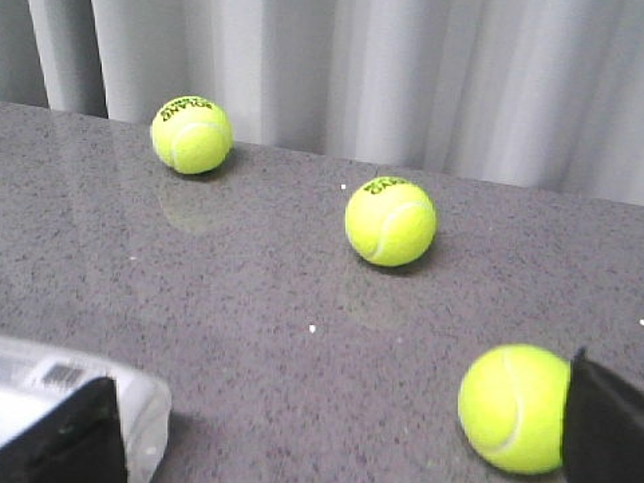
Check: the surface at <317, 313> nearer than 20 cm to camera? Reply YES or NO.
NO
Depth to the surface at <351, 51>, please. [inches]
23.5
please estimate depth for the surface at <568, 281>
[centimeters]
50.2
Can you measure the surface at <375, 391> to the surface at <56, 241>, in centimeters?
27.1
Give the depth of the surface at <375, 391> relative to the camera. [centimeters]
40.5
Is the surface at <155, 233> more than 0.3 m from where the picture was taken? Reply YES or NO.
YES
